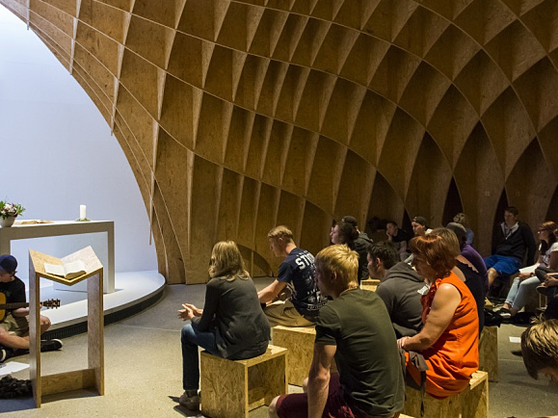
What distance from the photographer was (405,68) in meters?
14.0

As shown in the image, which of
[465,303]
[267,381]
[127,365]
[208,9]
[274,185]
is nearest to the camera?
[465,303]

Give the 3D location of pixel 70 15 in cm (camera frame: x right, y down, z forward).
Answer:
(-463, -429, 1155)

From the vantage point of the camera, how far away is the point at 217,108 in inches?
555

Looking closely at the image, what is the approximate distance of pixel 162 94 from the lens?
13.1 m

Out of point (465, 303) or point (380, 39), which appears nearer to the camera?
point (465, 303)

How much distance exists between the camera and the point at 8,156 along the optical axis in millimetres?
15942

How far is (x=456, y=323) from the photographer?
402 centimetres

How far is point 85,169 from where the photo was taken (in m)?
16.8

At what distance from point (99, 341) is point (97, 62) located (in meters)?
9.09

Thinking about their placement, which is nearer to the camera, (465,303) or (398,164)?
(465,303)

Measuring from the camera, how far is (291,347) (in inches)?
241

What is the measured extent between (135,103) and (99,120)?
4.01 m

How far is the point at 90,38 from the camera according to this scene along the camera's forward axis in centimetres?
1240

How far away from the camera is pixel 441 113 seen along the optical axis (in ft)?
47.5

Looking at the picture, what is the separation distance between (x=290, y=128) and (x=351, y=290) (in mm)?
11645

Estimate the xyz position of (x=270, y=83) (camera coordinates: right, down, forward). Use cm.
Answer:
(-25, -338, 1415)

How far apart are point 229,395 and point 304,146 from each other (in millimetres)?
11044

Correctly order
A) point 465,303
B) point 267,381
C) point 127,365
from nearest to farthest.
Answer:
point 465,303
point 267,381
point 127,365

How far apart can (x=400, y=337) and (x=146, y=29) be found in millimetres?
10316

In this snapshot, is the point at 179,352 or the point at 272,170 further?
the point at 272,170

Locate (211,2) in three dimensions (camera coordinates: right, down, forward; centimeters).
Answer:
(-160, -488, 1239)

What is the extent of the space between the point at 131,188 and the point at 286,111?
6.26 m
